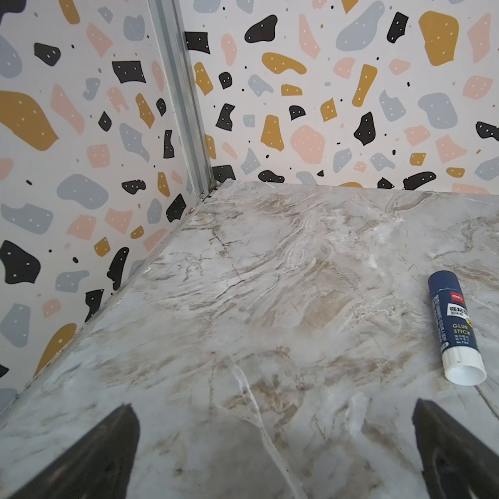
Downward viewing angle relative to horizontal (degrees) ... 35°
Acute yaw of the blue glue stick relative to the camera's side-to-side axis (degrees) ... 74°
